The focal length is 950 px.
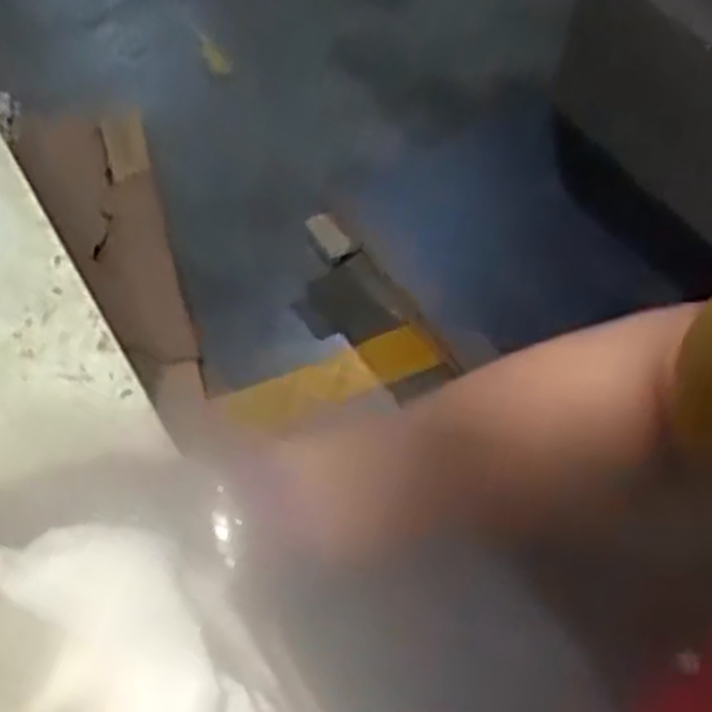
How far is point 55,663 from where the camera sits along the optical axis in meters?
0.312

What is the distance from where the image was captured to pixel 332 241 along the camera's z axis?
1853mm

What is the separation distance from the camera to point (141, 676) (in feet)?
1.049

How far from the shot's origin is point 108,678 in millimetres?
316

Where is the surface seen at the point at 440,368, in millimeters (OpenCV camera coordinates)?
(144, 27, 1675)

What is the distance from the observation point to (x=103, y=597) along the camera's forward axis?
12.58 inches

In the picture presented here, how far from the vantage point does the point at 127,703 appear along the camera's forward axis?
0.318m

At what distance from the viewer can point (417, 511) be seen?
403 mm

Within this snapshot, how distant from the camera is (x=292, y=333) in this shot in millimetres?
1905

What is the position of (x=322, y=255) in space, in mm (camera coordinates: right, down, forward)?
(-65, -183, 1830)

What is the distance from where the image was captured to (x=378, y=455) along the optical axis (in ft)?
1.285

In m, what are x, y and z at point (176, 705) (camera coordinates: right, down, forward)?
(-0.064, 0.125, 0.322)
